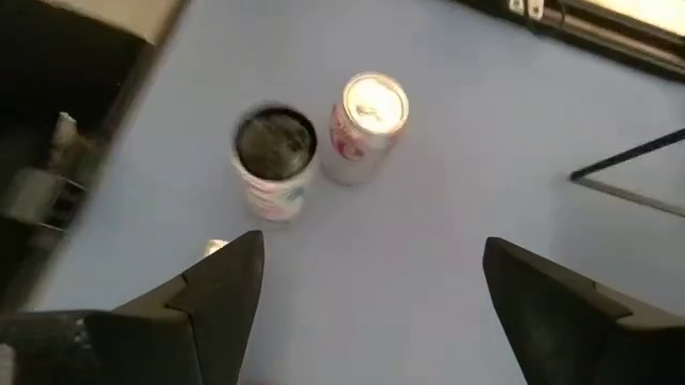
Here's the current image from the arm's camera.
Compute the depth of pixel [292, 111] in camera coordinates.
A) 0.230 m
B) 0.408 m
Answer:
A
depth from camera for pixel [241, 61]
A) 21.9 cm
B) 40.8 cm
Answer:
B
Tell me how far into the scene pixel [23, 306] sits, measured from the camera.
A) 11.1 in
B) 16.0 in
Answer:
A
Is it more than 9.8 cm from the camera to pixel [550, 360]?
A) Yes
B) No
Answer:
B
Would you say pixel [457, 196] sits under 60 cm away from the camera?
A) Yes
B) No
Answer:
A
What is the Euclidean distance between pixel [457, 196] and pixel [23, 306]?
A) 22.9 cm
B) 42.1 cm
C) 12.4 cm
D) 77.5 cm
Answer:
B
